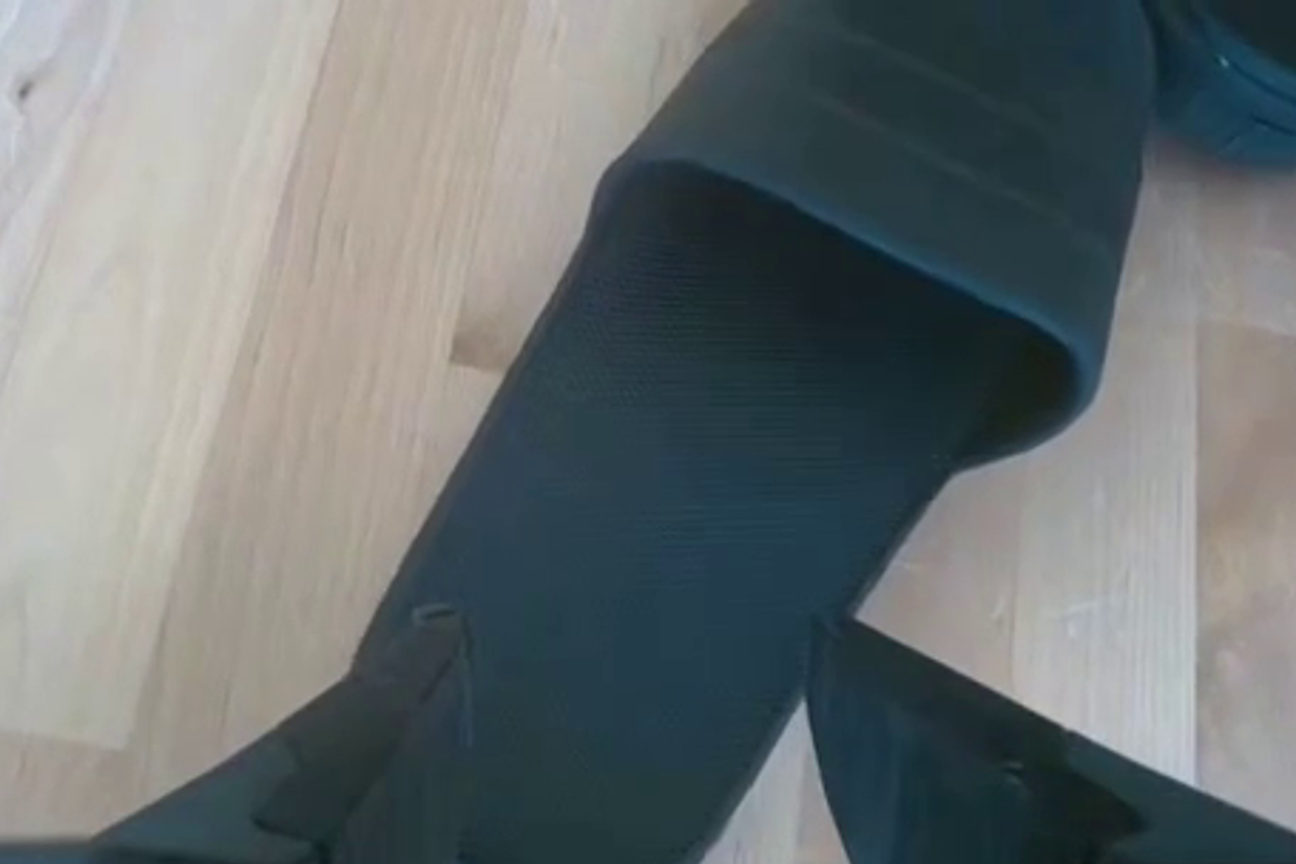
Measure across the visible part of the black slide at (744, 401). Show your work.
Physical span ≈ 9.3 cm
Endpoints: (574, 260), (902, 532)
Apparent span = √((902 − 574)² + (532 − 260)²) = 426 px
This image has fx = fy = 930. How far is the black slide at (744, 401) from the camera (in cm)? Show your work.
Distance = focal length × physical span ÷ apparent span = 930 × 9.3 ÷ 426 = 20.3 cm
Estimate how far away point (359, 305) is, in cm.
21.7
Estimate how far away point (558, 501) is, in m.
0.194
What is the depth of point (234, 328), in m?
0.213
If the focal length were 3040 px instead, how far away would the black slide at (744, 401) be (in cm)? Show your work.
Distance = focal length × physical span ÷ apparent span = 3040 × 9.3 ÷ 426 = 66.4 cm
